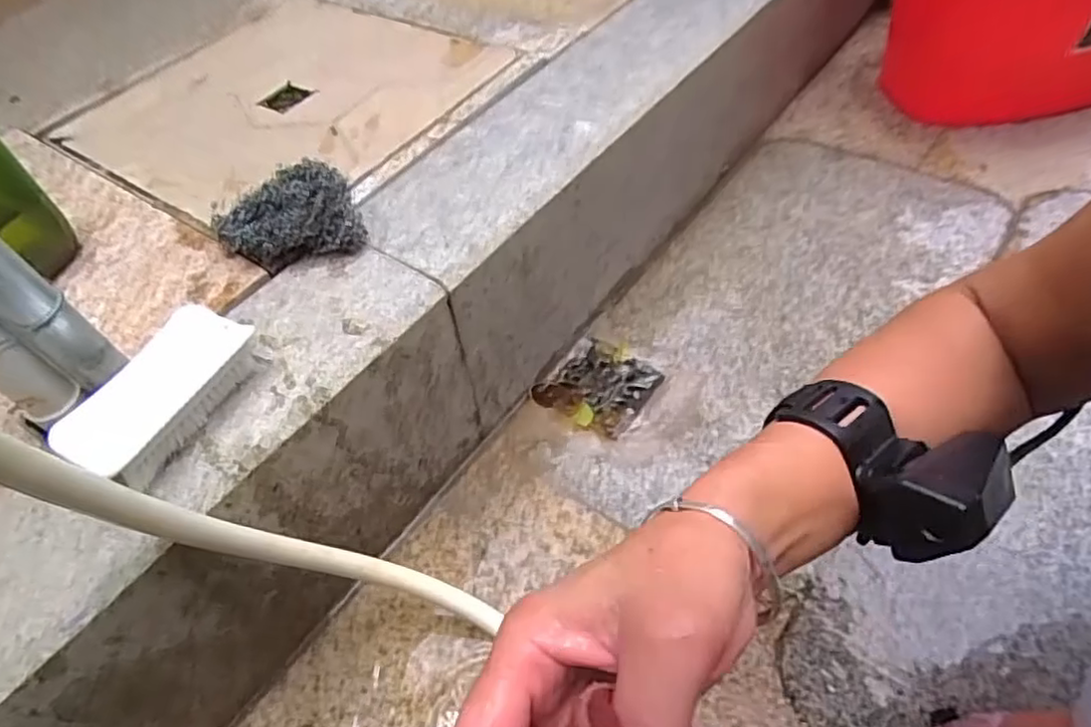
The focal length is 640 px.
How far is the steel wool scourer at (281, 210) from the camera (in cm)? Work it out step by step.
Opposite edges: (217, 240), (350, 187)
Physical size across the view ≈ 10.5 cm
Size in the image = √((350 - 217)² + (240 - 187)²) = 143 px
Depth = focal length × physical size / size in the image = 640 × 10.5 / 143 = 47.0 cm
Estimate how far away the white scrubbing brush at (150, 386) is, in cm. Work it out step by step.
Opposite edges: (224, 317), (87, 471)
Physical size across the view ≈ 12.6 cm
Size in the image = √((224 - 87)² + (471 - 317)²) = 206 px
Depth = focal length × physical size / size in the image = 640 × 12.6 / 206 = 39.1 cm
